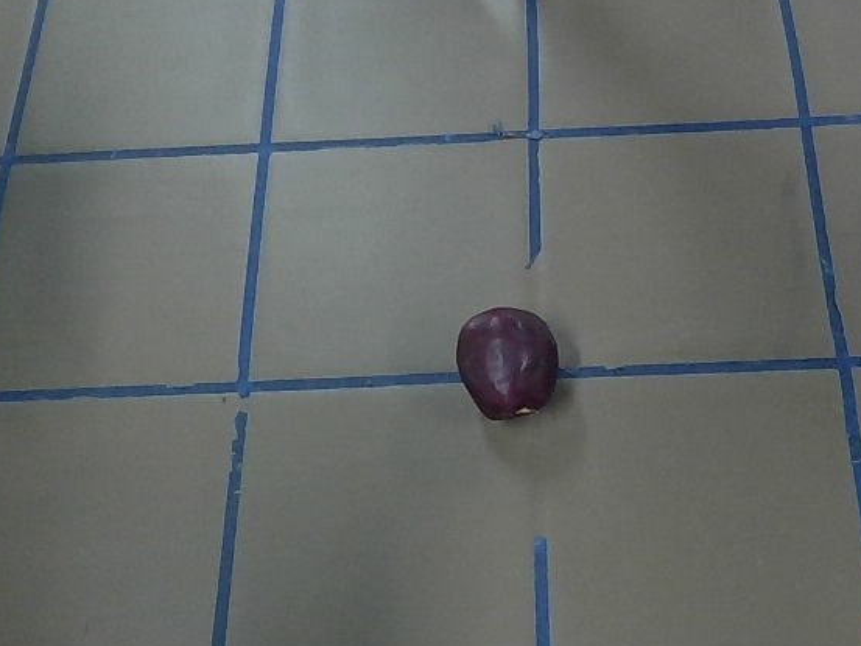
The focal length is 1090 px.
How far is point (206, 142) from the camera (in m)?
1.000
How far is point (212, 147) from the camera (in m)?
0.997
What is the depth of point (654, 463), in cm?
84.8
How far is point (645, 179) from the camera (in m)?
0.955
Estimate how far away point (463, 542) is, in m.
0.830
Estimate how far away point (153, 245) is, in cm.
95.7
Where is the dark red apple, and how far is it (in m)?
(506, 358), 0.816 m
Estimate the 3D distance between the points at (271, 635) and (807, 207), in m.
0.566
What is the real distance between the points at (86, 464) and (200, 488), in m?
0.097
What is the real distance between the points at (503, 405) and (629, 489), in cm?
11.8
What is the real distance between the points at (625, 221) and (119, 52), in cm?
52.1
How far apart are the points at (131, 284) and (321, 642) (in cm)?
36.5
